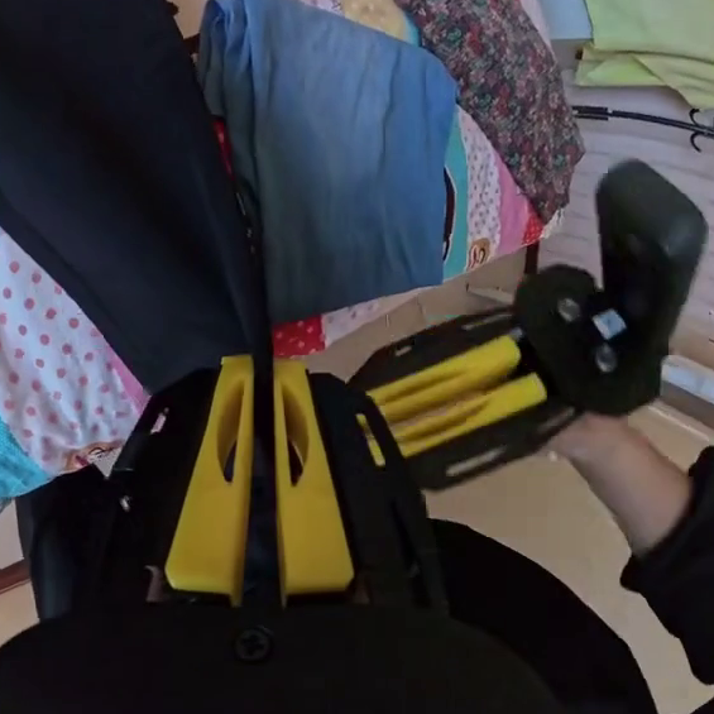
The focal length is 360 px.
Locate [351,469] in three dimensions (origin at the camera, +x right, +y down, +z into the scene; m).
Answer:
(-0.001, 0.027, 0.083)

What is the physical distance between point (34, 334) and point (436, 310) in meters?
1.416

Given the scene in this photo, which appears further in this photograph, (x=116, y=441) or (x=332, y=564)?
(x=116, y=441)

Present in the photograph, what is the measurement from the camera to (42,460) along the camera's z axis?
0.583 ft

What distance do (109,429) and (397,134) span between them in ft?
1.144

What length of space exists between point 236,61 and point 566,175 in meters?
0.613

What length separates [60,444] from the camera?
18.5 centimetres

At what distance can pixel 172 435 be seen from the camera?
8.0cm

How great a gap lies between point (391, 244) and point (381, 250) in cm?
1.3

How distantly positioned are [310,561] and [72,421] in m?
0.225

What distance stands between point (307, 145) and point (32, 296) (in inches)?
8.80

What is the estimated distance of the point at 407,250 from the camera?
0.346 m

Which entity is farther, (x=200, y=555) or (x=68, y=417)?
(x=68, y=417)

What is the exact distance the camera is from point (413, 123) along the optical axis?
301mm

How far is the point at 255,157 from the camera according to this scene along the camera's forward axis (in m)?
0.223

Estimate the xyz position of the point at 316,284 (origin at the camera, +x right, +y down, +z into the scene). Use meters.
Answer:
(-0.032, -0.060, 0.292)

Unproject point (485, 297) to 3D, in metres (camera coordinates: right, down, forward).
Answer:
(0.609, -0.273, 1.634)

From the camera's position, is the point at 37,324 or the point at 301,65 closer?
the point at 37,324

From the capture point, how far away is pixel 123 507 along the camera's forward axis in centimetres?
6.1

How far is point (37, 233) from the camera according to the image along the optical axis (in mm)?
134

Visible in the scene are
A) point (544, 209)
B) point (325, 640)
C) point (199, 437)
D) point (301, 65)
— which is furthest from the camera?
point (544, 209)

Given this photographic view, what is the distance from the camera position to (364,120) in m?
0.269

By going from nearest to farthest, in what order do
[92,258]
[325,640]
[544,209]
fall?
[325,640]
[92,258]
[544,209]
